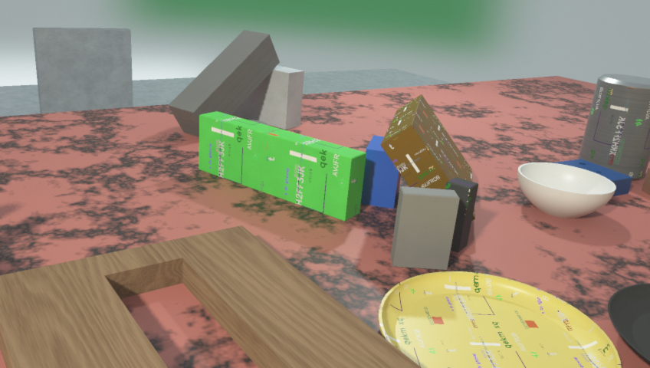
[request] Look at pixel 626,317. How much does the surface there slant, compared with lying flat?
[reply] 31 deg
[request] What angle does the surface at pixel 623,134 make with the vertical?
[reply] 0 deg
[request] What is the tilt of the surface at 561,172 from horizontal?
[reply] 75 deg
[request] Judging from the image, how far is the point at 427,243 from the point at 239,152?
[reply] 0.209 m
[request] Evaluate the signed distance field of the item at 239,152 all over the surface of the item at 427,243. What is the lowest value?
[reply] 0.067 m
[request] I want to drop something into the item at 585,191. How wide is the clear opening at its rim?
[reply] 0.083 m
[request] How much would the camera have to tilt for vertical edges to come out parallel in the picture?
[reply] 20 deg
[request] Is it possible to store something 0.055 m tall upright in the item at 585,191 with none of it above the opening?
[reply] No
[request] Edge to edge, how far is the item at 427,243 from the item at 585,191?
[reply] 0.142 m
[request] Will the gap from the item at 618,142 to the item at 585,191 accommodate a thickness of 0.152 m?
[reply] No
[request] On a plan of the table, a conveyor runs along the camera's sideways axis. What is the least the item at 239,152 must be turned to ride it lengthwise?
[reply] 35 deg
